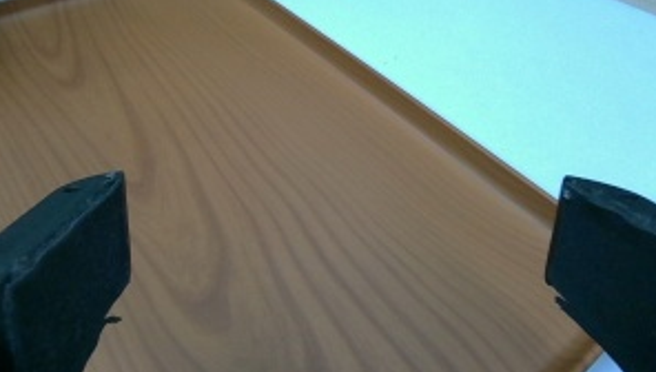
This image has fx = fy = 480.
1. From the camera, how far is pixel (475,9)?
It's roughly 14.4 inches from the lens.
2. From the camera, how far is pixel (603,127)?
It's roughly 11.1 inches from the lens.
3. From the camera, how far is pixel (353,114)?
It's roughly 10.6 inches from the lens.
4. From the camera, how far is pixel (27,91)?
It's roughly 10.6 inches from the lens.
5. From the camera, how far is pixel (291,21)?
It's roughly 12.5 inches from the lens.
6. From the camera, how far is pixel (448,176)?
It's roughly 9.5 inches from the lens.
